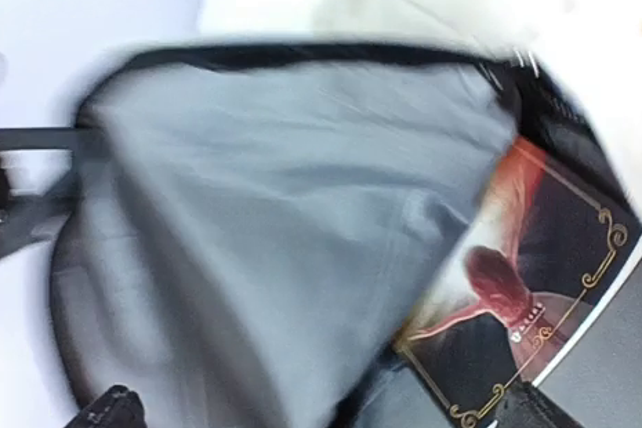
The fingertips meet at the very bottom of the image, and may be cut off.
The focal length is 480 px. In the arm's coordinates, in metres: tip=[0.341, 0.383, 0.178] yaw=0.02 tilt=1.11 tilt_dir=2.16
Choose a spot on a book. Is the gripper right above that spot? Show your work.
Book: pixel (522, 297)
Spot straight below the gripper: (588, 363)
Gap right in the image ≈ -0.031 m
Gap up in the image ≈ 0.040 m
Image right, in the arm's axes = (cos(yaw), sin(yaw)) = (cos(0.02), sin(0.02)) = (1.000, 0.020)
Image up, in the arm's axes = (-sin(yaw), cos(yaw)) = (-0.020, 1.000)
Move = gap right × image right + gap up × image up = -0.031 × (1.000, 0.020) + 0.040 × (-0.020, 1.000) = (-0.032, 0.039) m
Goal = tip + move = (0.341, 0.383) + (-0.032, 0.039) = (0.309, 0.422) m
Distance to move = √((-0.032)² + 0.039²) = 0.050 m
Lined up (within 0.02 m)? 0.050 ≥ 0.02, so no
